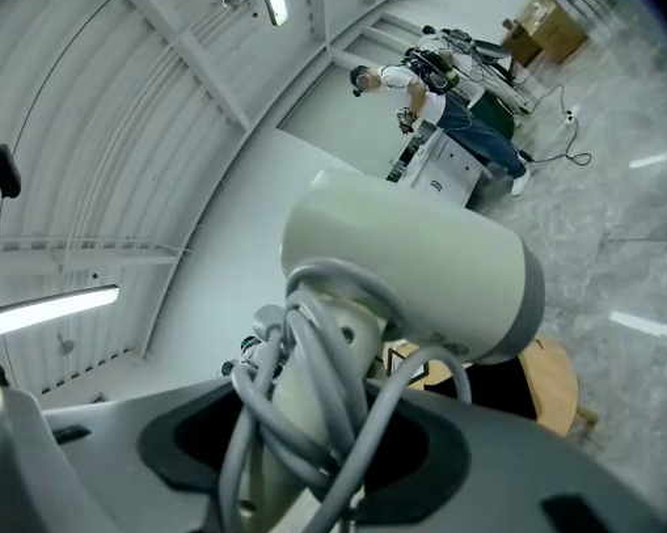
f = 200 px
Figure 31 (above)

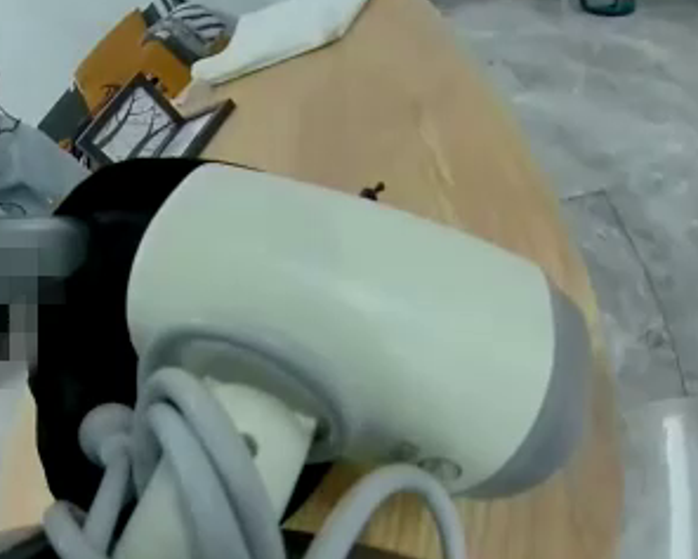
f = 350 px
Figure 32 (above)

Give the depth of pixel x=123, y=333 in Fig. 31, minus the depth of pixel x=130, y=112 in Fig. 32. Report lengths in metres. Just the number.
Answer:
1.23
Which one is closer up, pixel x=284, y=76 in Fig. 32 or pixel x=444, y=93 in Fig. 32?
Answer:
pixel x=444, y=93 in Fig. 32
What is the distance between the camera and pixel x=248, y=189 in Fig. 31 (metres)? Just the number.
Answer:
2.09
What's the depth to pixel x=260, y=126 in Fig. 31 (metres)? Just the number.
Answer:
2.08
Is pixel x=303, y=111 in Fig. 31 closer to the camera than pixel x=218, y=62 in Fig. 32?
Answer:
Nope.
